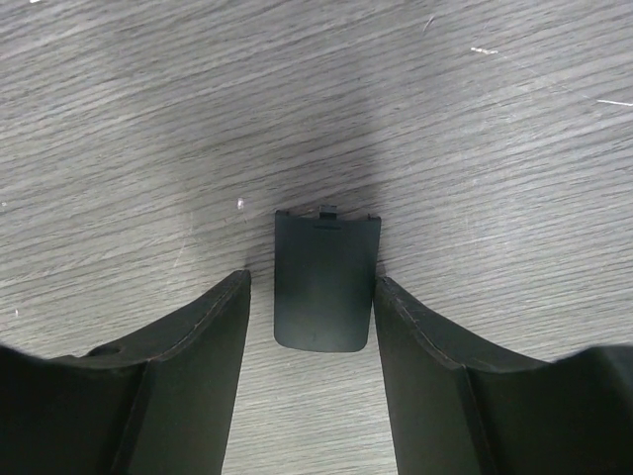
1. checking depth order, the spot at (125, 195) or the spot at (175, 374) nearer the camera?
the spot at (175, 374)
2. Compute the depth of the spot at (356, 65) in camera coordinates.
approximately 125 millimeters
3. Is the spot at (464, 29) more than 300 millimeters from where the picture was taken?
no
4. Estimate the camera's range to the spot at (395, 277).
approximately 150 millimeters
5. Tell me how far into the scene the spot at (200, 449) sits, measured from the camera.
approximately 88 millimeters
